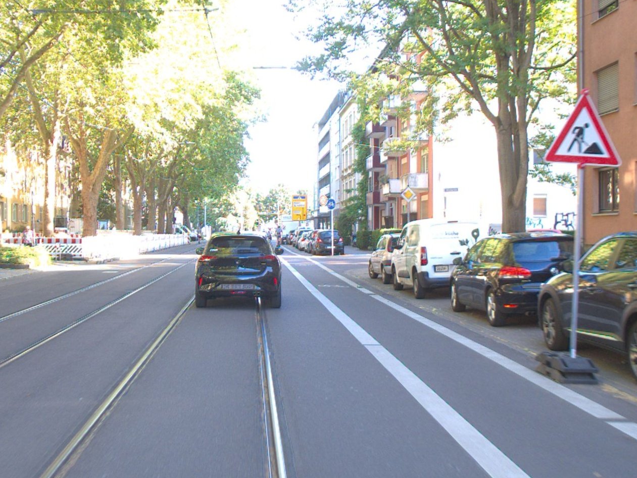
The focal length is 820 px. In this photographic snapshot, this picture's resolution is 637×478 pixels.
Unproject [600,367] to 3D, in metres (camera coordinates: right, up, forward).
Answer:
(3.18, -1.38, 9.46)

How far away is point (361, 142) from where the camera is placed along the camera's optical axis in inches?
2950

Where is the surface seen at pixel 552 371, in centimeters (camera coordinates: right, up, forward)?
(257, -139, 918)

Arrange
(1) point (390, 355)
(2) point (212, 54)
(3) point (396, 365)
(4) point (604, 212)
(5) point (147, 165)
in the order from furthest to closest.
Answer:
1. (5) point (147, 165)
2. (2) point (212, 54)
3. (4) point (604, 212)
4. (1) point (390, 355)
5. (3) point (396, 365)

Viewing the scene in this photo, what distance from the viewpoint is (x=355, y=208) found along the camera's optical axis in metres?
73.7

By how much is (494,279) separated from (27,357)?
756 cm

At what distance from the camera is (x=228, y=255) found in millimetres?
15073

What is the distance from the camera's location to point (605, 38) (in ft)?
83.0

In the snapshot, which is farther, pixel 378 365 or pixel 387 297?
pixel 387 297

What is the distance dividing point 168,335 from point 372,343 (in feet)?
9.99

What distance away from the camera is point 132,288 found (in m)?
20.7

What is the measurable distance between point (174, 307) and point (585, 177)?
16236mm

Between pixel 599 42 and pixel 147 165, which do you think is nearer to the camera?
pixel 599 42

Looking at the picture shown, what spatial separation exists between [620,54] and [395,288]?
9.57m

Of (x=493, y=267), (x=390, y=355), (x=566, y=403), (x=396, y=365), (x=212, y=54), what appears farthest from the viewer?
(x=212, y=54)

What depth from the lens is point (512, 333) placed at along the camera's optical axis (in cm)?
1247

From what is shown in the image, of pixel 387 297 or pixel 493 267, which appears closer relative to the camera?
pixel 493 267

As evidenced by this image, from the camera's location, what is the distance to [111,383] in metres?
8.03

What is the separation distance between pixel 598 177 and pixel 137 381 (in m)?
21.1

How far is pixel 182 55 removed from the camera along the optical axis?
4804 cm

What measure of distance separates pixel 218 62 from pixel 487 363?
42971mm

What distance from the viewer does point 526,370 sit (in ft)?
30.8

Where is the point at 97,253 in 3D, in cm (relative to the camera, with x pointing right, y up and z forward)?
(-1223, -77, 4454)
